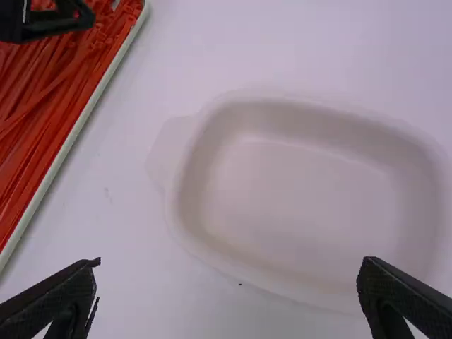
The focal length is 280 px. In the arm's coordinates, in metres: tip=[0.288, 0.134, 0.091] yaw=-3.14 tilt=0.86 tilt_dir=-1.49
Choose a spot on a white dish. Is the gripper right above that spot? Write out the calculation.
White dish: pixel (286, 190)
Going straight down, the gripper lands at: (241, 282)
Offset right in the image ≈ 0.037 m
Offset up in the image ≈ 0.073 m
Image right, in the arm's axes = (cos(yaw), sin(yaw)) = (cos(-3.14), sin(-3.14)) = (-1.000, -0.002)
Image up, in the arm's axes = (-sin(yaw), cos(yaw)) = (0.002, -1.000)
Move = offset right × image right + offset up × image up = 0.037 × (-1.000, -0.002) + 0.073 × (0.002, -1.000) = (-0.037, -0.073) m
Goal = tip + move = (0.288, 0.134) + (-0.037, -0.073) = (0.251, 0.061) m
Length of the move = √((-0.037)² + (-0.073)²) = 0.082 m
Lined up (within 0.02 m)? 0.082 ≥ 0.02, so no
